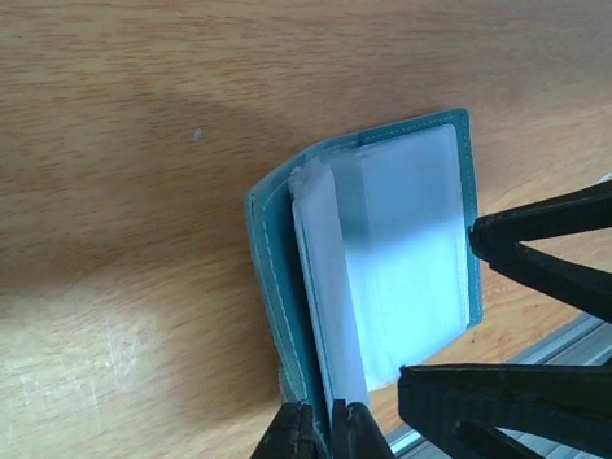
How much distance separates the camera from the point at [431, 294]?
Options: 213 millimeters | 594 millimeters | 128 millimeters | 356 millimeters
213 millimeters

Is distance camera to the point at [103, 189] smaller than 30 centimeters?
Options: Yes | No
Yes

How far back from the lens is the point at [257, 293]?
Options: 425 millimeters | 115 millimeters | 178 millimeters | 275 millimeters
178 millimeters

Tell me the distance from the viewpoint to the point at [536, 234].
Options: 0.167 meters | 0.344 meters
0.167 meters

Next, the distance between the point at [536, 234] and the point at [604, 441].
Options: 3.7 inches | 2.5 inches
3.7 inches

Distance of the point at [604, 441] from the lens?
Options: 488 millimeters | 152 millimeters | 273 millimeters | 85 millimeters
85 millimeters

